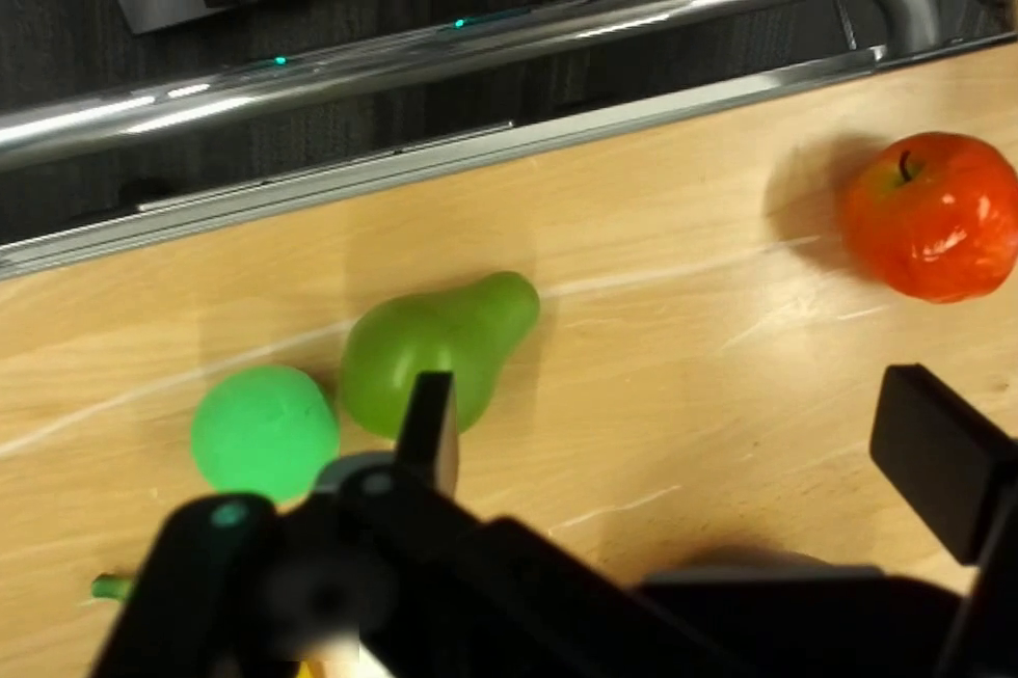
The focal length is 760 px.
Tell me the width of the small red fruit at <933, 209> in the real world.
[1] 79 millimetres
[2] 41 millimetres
[1]

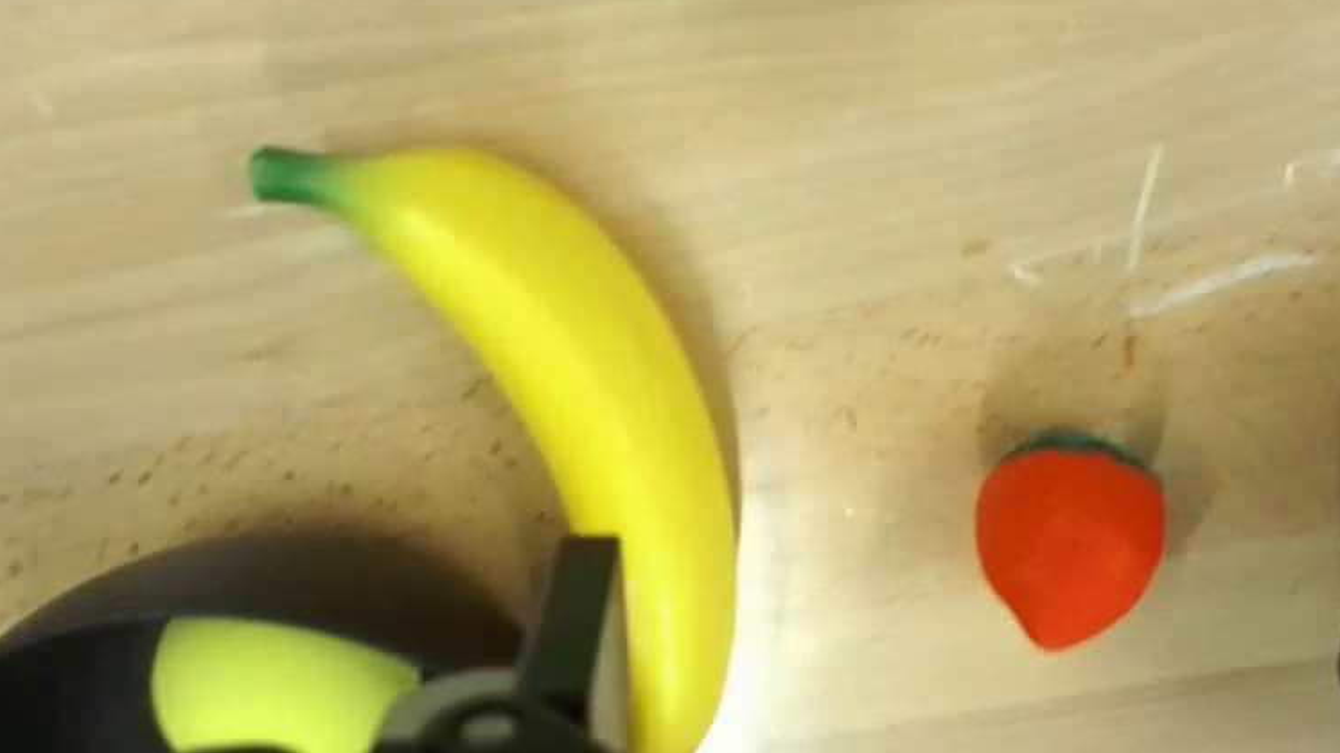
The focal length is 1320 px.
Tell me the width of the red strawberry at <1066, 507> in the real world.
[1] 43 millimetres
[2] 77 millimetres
[1]

